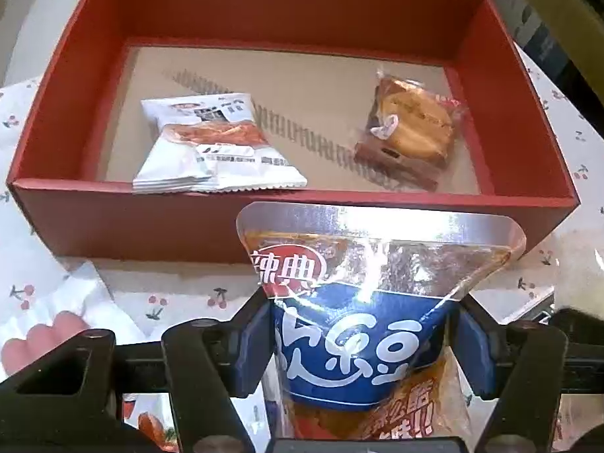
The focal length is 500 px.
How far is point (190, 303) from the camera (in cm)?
24.2
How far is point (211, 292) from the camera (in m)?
0.25
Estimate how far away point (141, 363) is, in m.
0.09
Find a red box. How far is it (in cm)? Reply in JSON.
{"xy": [135, 6], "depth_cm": 31.2}
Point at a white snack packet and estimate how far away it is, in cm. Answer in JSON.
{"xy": [209, 146], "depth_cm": 20.5}
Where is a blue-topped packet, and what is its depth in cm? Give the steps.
Location: (363, 286)
Opposite edges: (372, 409), (382, 208)
Apparent size = sqrt((382 - 372)^2 + (409 - 208)^2) = 201 px
Actual size ≈ 5.8 cm
Distance = focal length * actual size / apparent size = 500 * 5.8 / 201 = 14.4 cm
